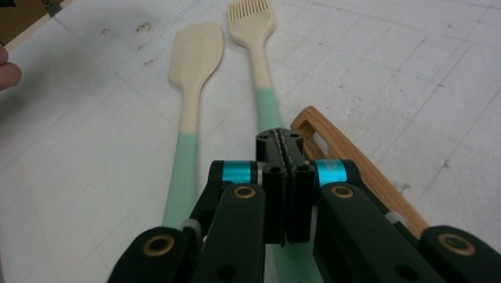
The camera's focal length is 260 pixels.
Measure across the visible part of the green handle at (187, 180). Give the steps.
Real size ≈ 1.4 cm
Opposite edges: (171, 178), (197, 182)
Apparent size = √((197 − 171)² + (182 − 178)²) = 26 px
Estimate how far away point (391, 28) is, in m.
0.141
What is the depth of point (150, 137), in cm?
15.7
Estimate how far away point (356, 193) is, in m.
0.067
